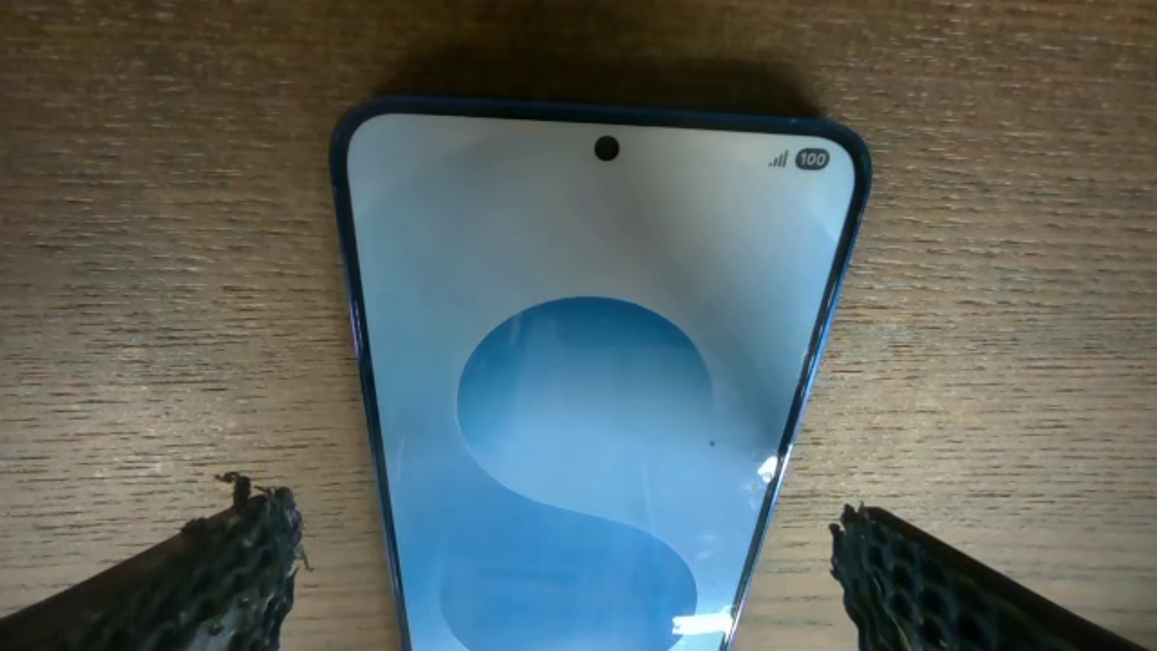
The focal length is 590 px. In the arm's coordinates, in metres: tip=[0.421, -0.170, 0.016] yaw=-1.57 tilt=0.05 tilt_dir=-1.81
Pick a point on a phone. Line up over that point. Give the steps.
Phone: pixel (597, 250)
Where the gripper would land: (570, 475)
Error right in the image ≈ 0.003 m
Error up in the image ≈ 0.043 m
Image right, in the arm's axes = (cos(yaw), sin(yaw)) = (cos(-1.57), sin(-1.57)) = (0.001, -1.000)
Image up, in the arm's axes = (-sin(yaw), cos(yaw)) = (1.000, 0.001)
Move = error right · image right + error up · image up = 0.003 · (0.001, -1.000) + 0.043 · (1.000, 0.001) = (0.043, -0.003) m
Target = tip + move = (0.421, -0.170) + (0.043, -0.003) = (0.464, -0.173) m
Distance to move = √(0.043² + (-0.003)²) = 0.043 m
Lined up to begin with (within 0.02 m)? 0.043 ≥ 0.02, so no
